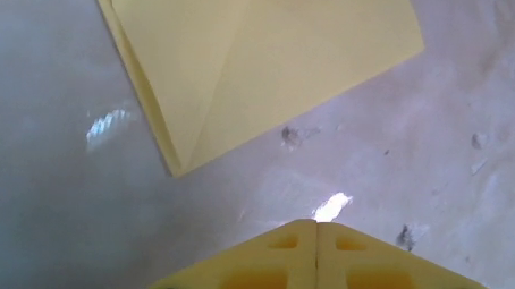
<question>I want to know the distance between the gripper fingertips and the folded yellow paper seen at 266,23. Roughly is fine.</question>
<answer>approximately 6 cm</answer>
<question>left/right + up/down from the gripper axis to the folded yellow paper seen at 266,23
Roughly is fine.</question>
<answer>1 cm to the left, 3 cm up</answer>
